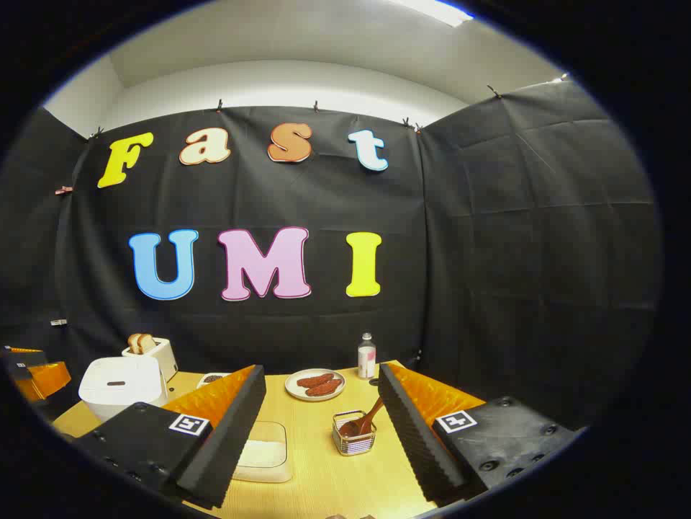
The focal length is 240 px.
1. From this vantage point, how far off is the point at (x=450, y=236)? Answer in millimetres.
1051
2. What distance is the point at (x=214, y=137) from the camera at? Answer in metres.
0.784
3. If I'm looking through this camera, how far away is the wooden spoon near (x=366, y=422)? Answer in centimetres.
35.0
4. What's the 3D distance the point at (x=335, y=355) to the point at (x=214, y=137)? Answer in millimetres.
1244
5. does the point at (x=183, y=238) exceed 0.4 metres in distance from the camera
Yes.
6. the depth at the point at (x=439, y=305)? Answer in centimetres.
103.8
